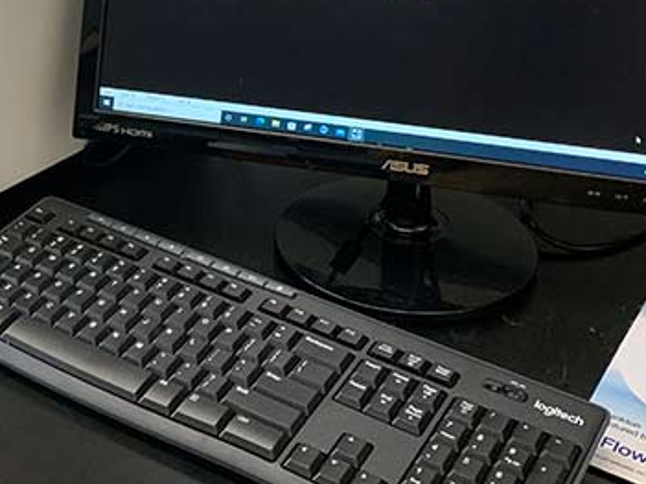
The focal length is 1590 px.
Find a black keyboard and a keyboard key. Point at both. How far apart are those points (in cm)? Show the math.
Black keyboard: at (280, 391), depth ≈ 97.1 cm
Keyboard key: at (78, 357), depth ≈ 100.8 cm
Offset in the image plane ≈ 12.9 cm
Depth offset = 100.8 - 97.1 = 3.7 cm
Total distance = √(offset in the image plane² + depth offset²) = √(12.9² + 3.7²) = 13.4 cm
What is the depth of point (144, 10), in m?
1.146
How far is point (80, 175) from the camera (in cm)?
127.8
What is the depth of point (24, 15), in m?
1.166
